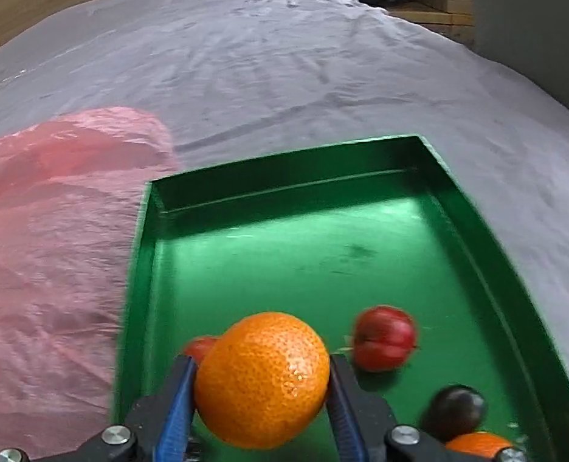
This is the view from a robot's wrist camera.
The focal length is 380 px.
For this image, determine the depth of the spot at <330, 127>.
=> 35 cm
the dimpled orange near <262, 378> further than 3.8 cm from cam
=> Yes
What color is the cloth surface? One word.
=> Gray
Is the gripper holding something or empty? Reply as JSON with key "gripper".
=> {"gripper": "holding something"}
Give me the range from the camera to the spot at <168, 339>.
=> 20 cm
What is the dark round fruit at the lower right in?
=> The green tray
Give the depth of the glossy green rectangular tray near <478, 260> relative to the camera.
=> 21 cm
